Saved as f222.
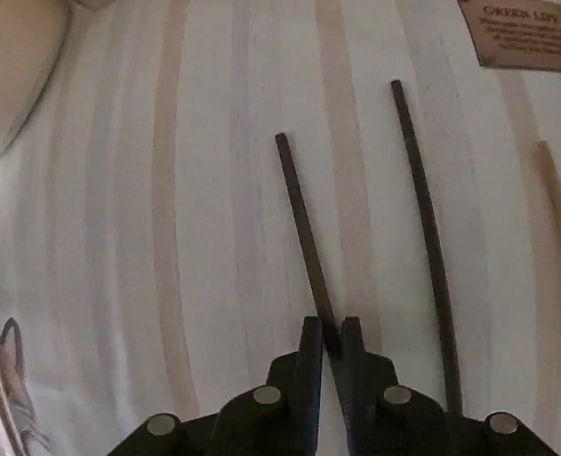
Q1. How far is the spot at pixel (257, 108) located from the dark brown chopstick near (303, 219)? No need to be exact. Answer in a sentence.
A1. The spot at pixel (257, 108) and the dark brown chopstick near (303, 219) sit about 0.05 m from each other.

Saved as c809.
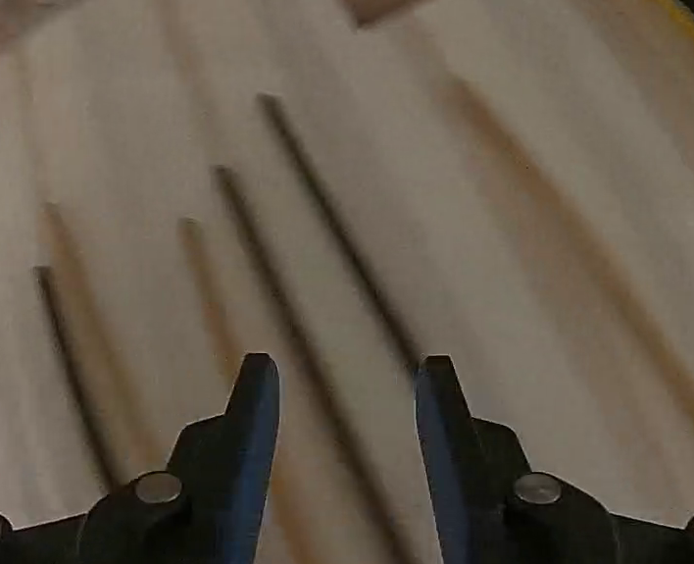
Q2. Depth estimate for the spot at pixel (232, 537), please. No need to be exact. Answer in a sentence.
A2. The spot at pixel (232, 537) has a depth from the camera of 0.08 m.

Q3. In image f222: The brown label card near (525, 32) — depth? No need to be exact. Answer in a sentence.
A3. The scene depth at the brown label card near (525, 32) is 0.11 m.

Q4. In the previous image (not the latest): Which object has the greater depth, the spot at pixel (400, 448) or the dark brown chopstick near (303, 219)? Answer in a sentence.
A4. Of the spot at pixel (400, 448) and the dark brown chopstick near (303, 219), the more distant from the viewpoint is the dark brown chopstick near (303, 219).

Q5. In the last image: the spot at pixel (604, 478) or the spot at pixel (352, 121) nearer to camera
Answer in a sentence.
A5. When the spot at pixel (604, 478) and the spot at pixel (352, 121) are compared by distance to the camera, the closer is the spot at pixel (604, 478).

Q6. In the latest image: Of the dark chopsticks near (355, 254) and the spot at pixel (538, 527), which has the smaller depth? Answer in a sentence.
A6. Checking the dark chopsticks near (355, 254) against the spot at pixel (538, 527), the one with less depth is the spot at pixel (538, 527).

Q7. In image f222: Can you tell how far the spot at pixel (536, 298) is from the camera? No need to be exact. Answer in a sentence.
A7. The distance between the lens and the spot at pixel (536, 298) is 0.10 m.

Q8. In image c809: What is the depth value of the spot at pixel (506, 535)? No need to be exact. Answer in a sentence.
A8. The depth of the spot at pixel (506, 535) is 0.07 m.

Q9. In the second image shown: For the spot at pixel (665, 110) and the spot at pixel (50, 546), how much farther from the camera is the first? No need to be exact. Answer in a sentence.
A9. Taking the spot at pixel (50, 546) as the reference, the spot at pixel (665, 110) is farther away by 0.09 m.

